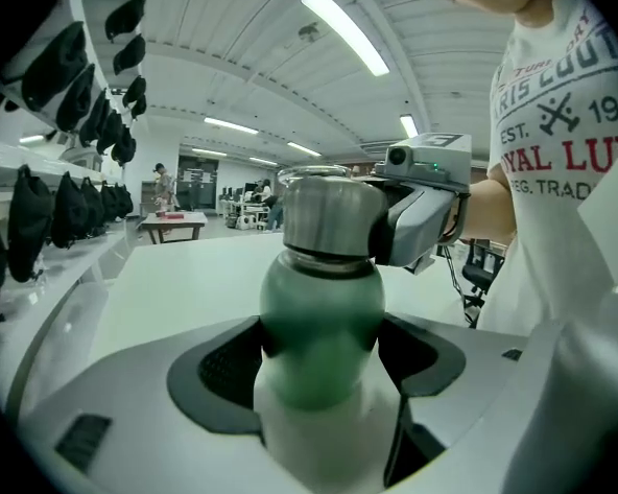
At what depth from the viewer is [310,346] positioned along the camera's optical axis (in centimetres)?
8.1

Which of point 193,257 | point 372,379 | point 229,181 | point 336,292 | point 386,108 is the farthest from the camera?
point 229,181

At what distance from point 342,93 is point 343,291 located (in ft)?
10.682

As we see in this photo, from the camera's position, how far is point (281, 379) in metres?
0.098

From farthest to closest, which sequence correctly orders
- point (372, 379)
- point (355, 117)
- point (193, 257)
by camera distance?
point (355, 117), point (193, 257), point (372, 379)

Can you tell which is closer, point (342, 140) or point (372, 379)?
point (372, 379)

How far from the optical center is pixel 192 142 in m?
3.875

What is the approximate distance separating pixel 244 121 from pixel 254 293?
14.971ft

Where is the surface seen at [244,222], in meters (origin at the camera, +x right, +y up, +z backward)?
(-1.807, 0.663, -4.247)

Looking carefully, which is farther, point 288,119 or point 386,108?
point 288,119

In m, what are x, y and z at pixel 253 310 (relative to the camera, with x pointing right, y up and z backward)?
(-0.071, -0.081, -0.188)

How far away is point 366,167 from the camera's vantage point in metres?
4.160

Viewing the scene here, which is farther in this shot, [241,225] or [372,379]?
[241,225]

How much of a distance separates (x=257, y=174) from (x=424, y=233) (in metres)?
5.995

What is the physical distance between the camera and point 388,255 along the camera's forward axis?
0.061 meters

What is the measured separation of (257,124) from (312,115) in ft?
5.542

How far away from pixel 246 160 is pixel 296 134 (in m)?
2.277

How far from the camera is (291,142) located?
3.949 metres

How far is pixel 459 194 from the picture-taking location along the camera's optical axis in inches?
3.78

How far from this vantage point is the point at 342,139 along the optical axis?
370.7cm

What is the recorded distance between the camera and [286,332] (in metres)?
0.084

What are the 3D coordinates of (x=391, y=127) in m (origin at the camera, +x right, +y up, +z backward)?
(1.811, 2.636, -2.673)

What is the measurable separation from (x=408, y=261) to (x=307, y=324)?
0.059 meters
